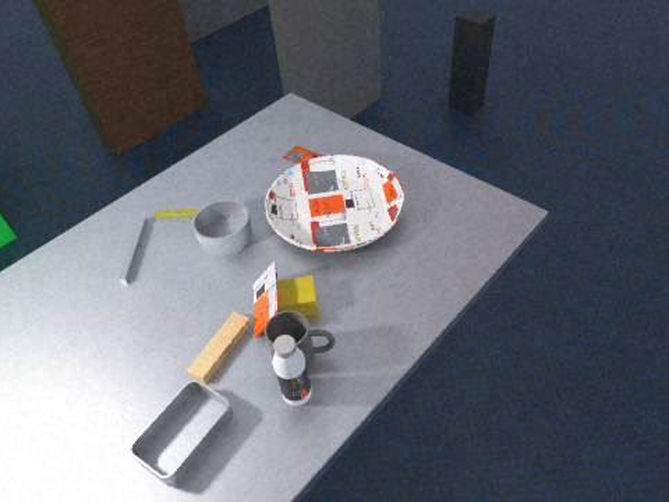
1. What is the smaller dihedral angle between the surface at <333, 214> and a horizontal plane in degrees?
0
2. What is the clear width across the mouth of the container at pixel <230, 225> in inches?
4.0
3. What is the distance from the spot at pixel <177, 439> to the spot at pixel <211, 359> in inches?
5.2
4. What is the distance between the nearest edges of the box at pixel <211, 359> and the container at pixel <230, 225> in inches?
5.9
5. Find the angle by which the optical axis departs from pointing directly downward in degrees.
43
